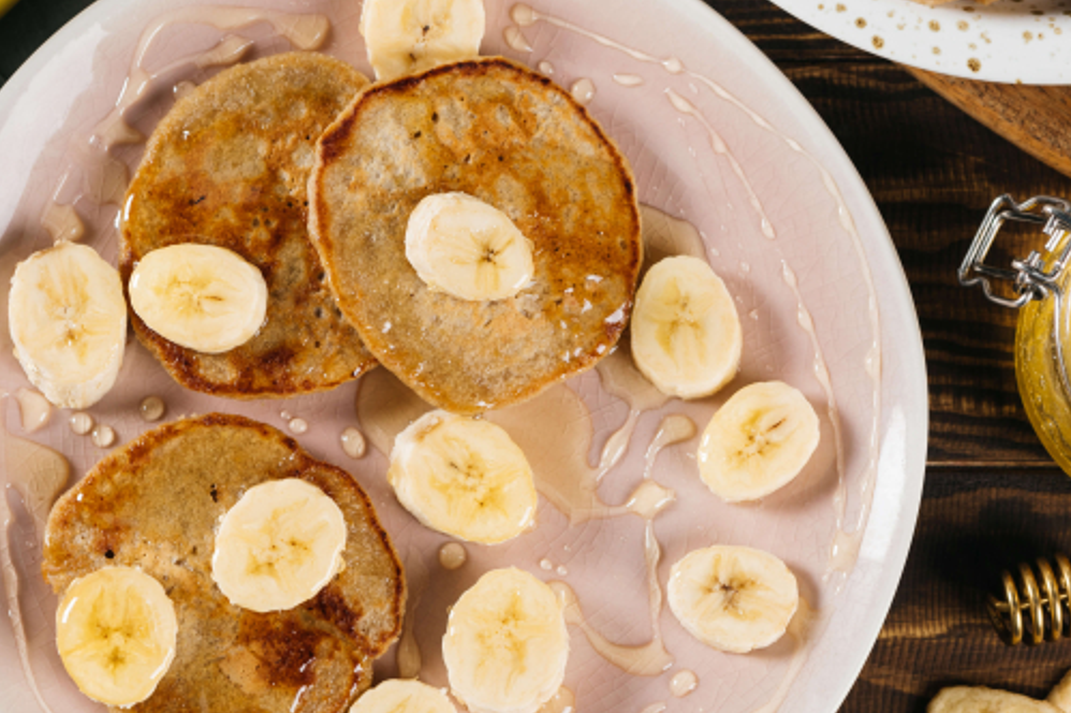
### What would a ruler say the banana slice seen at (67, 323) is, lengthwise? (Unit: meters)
0.043

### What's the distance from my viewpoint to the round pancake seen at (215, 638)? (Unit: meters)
0.308

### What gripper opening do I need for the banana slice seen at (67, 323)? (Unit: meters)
0.029

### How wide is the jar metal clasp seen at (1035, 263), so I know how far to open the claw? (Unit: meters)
0.029

